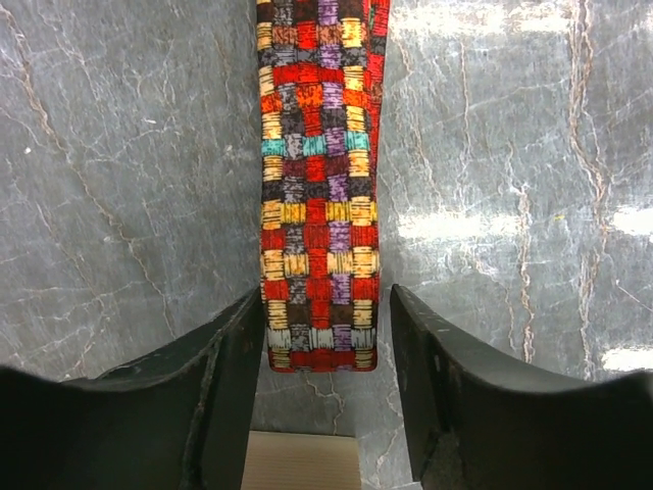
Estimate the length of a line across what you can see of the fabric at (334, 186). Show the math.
Actual size ≈ 3.3 cm
Endpoints: (263, 186), (375, 186)
Size in pixels = 375 − 263 = 112 px
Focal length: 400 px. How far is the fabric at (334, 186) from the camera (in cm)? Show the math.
Distance = focal length × actual size ÷ size in pixels = 400 × 3.3 ÷ 112 = 11.8 cm
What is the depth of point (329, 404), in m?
0.17
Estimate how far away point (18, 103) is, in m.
0.14
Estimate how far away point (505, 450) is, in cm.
5.7
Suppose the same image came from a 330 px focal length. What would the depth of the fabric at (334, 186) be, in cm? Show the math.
Distance = focal length × actual size ÷ size in pixels = 330 × 3.3 ÷ 112 = 9.7 cm
